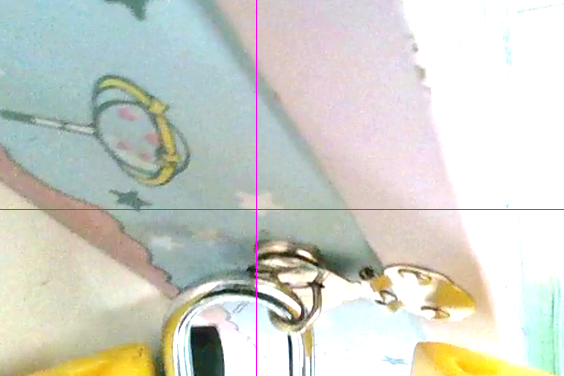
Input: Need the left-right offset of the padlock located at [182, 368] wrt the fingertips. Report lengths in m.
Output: 0.018 left
